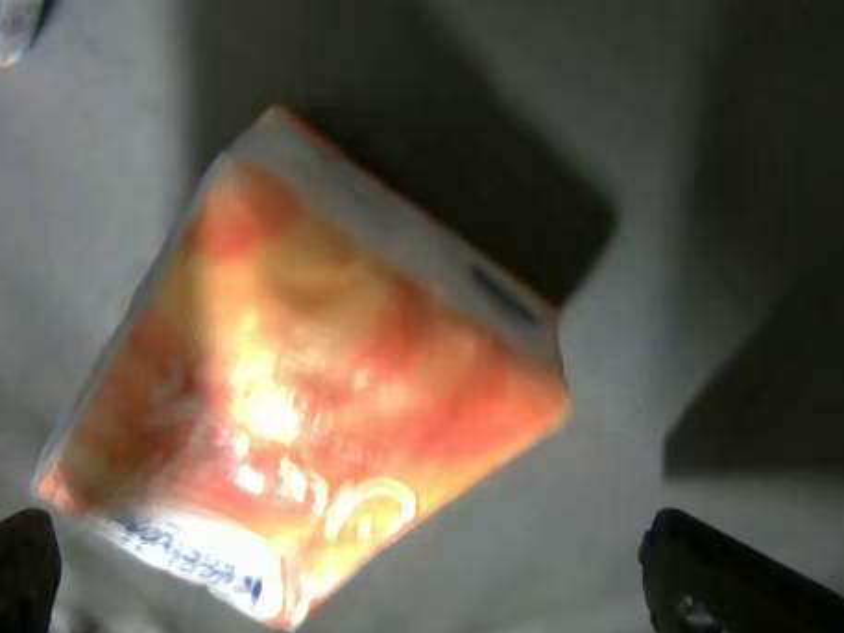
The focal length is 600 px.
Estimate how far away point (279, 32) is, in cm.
8.1
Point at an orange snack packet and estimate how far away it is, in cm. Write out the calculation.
Pixel: (329, 377)
Endpoints: (141, 290), (460, 491)
Apparent size = √((460 - 141)² + (491 - 290)²) = 377 px
Physical size ≈ 4.8 cm
Depth = focal length · physical size / apparent size = 600 · 4.8 / 377 = 7.6 cm
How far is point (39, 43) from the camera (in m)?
0.089
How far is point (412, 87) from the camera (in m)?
0.081
